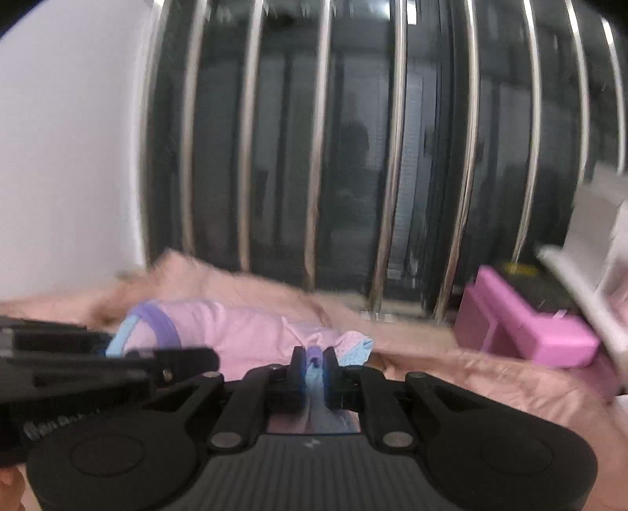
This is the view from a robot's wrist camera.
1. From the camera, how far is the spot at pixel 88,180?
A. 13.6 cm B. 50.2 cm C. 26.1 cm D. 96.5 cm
B. 50.2 cm
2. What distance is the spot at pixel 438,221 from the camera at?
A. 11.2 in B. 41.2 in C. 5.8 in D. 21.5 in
D. 21.5 in
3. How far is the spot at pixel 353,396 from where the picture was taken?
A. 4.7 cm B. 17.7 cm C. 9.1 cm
C. 9.1 cm
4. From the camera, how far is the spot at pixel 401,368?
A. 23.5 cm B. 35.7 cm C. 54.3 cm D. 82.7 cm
B. 35.7 cm
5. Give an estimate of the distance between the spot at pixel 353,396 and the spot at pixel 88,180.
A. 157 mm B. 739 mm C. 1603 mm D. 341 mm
B. 739 mm
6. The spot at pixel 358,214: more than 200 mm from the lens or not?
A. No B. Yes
B. Yes
